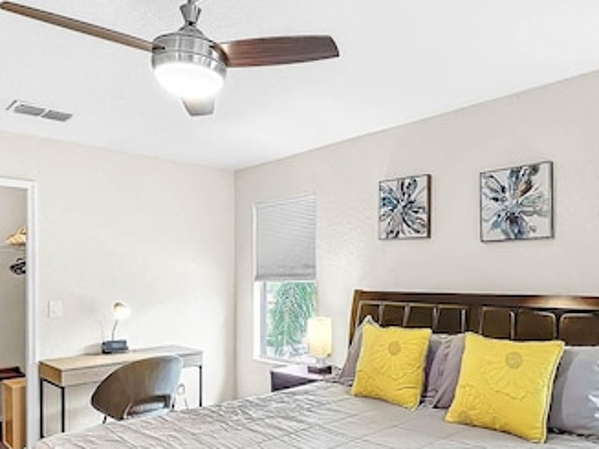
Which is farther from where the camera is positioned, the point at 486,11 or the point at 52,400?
the point at 52,400

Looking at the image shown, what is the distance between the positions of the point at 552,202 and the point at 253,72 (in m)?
1.88

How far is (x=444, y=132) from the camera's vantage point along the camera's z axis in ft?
12.2

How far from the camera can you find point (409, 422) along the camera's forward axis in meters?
2.52

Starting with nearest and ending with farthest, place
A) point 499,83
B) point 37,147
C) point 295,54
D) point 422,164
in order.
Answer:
1. point 295,54
2. point 499,83
3. point 422,164
4. point 37,147

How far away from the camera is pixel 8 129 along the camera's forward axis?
14.2 feet

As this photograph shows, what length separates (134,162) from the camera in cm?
503

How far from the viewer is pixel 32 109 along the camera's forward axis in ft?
12.6

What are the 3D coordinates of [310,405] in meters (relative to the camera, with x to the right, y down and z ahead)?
(0.07, 1.03, 2.89)

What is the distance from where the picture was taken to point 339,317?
435 cm

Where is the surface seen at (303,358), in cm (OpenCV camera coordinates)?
(5, 127, 486)

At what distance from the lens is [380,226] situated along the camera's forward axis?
13.3 ft

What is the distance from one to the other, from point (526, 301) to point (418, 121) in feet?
5.11

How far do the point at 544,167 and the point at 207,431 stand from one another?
94.1 inches

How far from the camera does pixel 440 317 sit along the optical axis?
3373 mm

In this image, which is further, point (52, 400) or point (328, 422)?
point (52, 400)

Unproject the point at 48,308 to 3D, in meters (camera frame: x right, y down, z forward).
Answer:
(-2.00, 0.71, 4.44)

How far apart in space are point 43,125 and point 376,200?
2536 mm

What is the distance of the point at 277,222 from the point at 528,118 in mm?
2578

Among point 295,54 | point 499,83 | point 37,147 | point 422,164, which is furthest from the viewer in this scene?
point 37,147

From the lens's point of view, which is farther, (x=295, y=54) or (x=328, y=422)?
(x=328, y=422)

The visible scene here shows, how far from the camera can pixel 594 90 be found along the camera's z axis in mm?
2921

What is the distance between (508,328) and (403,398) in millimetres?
751
